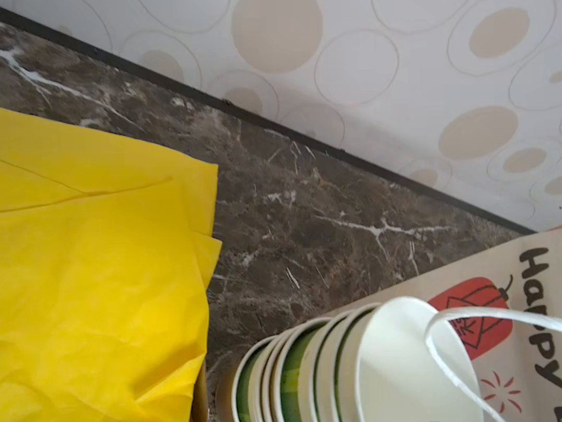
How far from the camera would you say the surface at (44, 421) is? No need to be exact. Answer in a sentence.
The camera sees the surface at (44, 421) at a depth of 0.22 m.
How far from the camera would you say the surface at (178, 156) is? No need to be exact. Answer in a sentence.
The camera sees the surface at (178, 156) at a depth of 0.32 m.
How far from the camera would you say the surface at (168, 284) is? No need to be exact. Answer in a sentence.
The camera sees the surface at (168, 284) at a depth of 0.28 m.
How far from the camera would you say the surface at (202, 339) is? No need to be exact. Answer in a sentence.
The camera sees the surface at (202, 339) at a depth of 0.27 m.
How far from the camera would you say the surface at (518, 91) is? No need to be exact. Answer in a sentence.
The camera sees the surface at (518, 91) at a depth of 0.48 m.
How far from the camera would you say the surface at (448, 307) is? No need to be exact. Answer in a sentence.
The camera sees the surface at (448, 307) at a depth of 0.24 m.
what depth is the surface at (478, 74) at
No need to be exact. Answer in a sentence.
The depth of the surface at (478, 74) is 0.47 m.
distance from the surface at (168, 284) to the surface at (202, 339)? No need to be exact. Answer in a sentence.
The estimated distance from the surface at (202, 339) to the surface at (168, 284) is 0.05 m.
